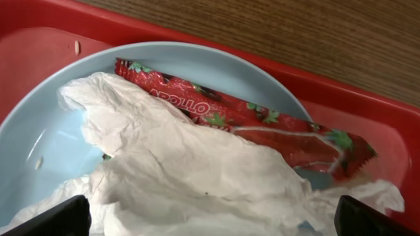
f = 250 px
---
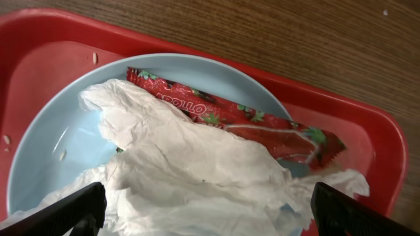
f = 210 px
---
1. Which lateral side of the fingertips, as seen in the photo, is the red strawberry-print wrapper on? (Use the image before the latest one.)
right
